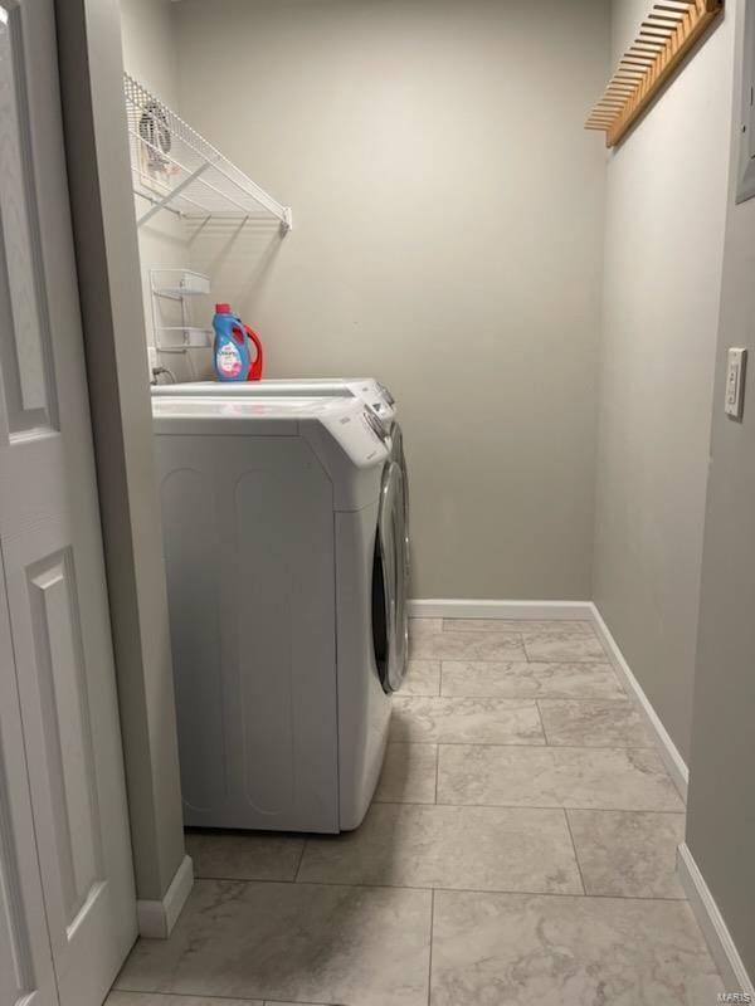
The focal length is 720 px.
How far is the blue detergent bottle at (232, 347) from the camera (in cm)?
271.5
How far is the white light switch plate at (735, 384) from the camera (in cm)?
124.6
